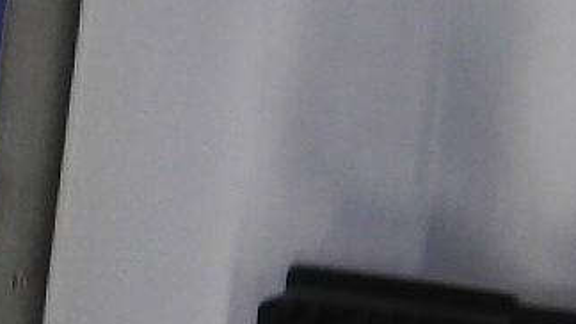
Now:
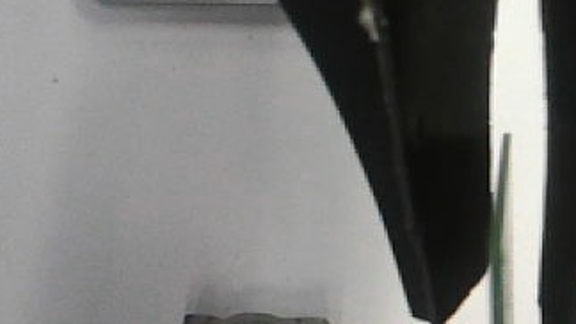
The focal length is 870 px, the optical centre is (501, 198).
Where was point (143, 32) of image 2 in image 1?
out of view
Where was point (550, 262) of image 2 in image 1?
moved
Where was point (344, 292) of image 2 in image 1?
out of view
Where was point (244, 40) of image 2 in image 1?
out of view
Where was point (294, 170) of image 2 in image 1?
out of view
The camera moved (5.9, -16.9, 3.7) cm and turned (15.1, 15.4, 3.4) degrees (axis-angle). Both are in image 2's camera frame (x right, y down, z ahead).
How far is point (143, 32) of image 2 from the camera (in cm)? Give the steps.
Same point in image 1: out of view, so can't triangulate
Depth ≈ 36.7 cm
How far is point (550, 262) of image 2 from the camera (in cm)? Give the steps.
Same point in image 1: it moved, so can't triangulate
Depth ≈ 12.8 cm
